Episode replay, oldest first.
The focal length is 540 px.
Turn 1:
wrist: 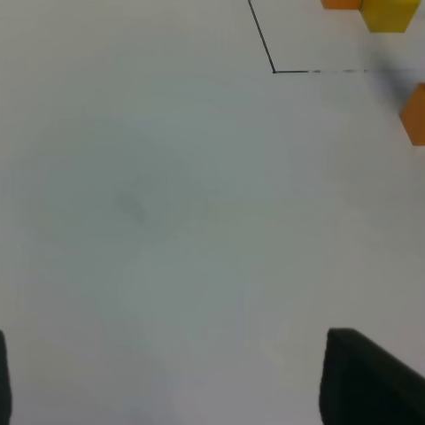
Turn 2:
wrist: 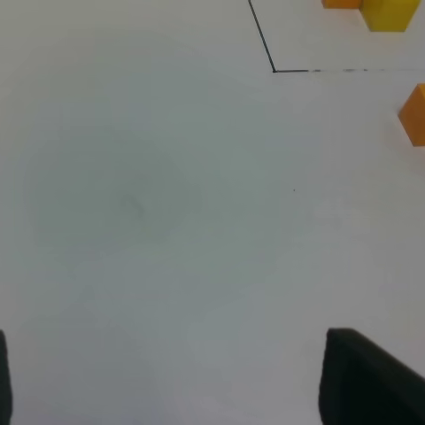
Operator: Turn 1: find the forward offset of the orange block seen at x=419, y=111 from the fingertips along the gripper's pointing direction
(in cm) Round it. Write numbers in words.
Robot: thirty-six centimetres
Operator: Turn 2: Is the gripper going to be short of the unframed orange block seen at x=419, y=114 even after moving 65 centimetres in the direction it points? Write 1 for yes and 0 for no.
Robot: 0
